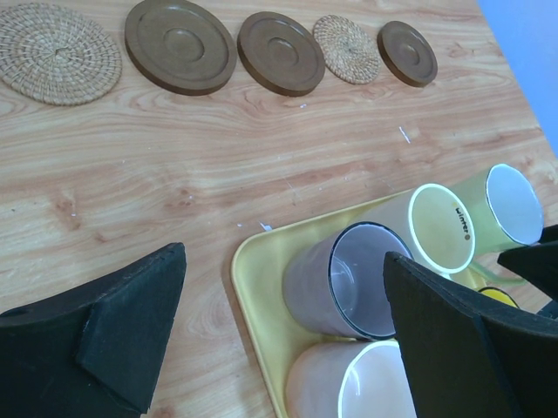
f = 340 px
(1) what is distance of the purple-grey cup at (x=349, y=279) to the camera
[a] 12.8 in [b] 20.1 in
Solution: [a]
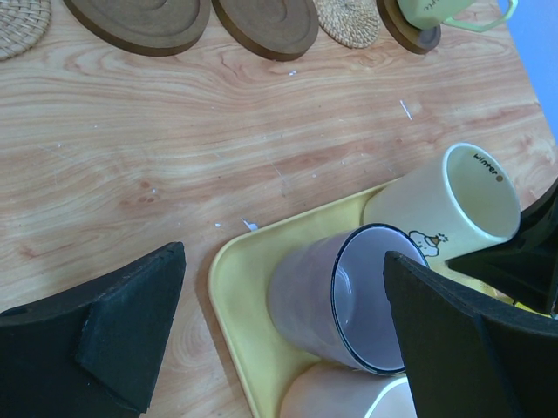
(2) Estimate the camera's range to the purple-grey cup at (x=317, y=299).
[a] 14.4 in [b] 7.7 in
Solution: [b]
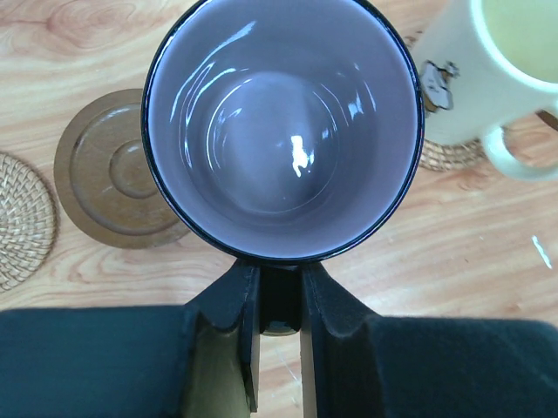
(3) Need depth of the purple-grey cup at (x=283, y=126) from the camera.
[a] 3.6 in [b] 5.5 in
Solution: [b]
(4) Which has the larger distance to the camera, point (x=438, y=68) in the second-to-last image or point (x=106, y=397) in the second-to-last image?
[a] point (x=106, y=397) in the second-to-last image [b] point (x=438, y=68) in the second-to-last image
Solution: [b]
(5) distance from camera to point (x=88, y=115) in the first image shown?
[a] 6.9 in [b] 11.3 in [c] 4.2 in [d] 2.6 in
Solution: [b]
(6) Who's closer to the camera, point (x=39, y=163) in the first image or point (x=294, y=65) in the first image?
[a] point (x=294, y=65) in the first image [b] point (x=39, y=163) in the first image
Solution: [b]
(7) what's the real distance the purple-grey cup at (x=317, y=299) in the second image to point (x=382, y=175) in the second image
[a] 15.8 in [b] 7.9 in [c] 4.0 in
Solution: [b]
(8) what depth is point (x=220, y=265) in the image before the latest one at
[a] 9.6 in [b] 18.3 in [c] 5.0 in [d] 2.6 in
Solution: [a]
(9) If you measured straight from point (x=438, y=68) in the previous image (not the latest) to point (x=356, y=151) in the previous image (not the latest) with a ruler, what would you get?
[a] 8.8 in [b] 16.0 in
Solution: [a]
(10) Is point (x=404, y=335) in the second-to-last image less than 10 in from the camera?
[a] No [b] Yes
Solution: [b]
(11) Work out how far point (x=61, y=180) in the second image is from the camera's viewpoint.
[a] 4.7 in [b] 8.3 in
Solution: [b]
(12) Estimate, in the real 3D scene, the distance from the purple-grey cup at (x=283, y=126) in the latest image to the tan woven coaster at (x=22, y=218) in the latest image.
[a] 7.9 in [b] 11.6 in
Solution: [a]
